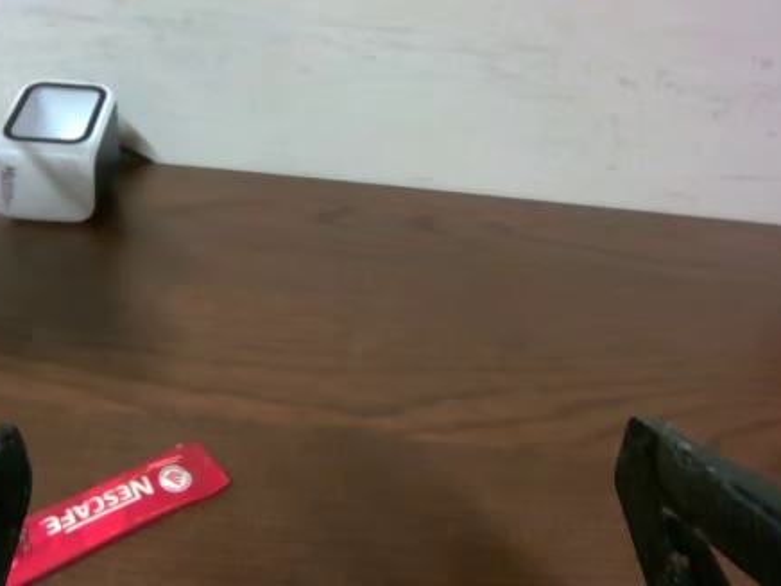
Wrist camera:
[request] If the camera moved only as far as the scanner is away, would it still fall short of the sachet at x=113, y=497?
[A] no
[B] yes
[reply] [A] no
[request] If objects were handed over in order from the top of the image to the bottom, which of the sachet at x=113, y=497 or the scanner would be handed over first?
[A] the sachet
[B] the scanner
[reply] [B] the scanner
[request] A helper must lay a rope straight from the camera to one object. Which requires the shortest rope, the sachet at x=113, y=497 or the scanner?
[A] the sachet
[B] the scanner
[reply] [A] the sachet
